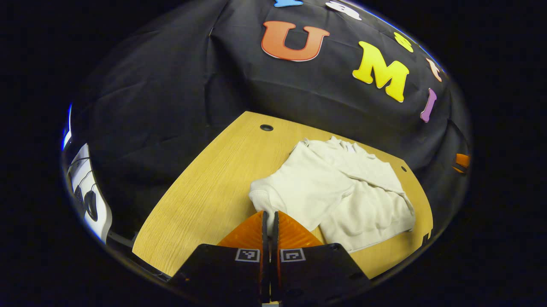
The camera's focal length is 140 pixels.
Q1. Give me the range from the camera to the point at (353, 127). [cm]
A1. 58.6 cm

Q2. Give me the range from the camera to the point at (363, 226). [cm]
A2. 20.7 cm

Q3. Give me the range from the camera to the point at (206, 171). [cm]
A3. 28.8 cm

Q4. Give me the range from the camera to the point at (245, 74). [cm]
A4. 49.5 cm

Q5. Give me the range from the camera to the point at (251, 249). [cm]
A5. 6.5 cm

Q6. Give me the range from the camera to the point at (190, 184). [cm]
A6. 24.8 cm

